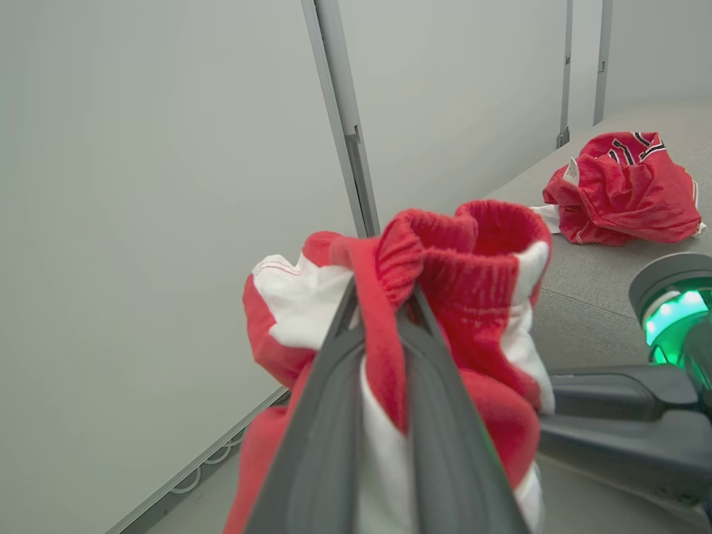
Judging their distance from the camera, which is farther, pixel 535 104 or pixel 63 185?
pixel 535 104

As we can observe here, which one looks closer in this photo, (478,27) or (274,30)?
(274,30)

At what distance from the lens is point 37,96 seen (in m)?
0.42

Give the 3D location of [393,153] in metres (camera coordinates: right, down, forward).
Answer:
(0.084, -0.259, 0.813)

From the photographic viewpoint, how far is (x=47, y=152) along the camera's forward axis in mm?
437

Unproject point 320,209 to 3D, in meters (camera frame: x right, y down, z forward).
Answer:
(-0.068, -0.113, 0.715)

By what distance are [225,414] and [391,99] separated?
0.70 meters

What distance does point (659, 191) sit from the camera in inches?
13.68

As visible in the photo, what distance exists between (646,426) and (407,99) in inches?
32.24

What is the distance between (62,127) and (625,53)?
156.5 cm

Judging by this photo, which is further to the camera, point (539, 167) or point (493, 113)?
point (493, 113)

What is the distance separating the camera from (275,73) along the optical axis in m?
0.59

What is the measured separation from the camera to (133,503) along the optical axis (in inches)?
24.13

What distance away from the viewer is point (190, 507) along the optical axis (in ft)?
2.23

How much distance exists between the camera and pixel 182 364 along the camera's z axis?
61.1cm

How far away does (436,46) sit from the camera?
815 millimetres

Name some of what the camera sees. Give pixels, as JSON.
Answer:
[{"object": "red waistband", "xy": [380, 297]}]

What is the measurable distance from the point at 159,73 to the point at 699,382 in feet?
1.98
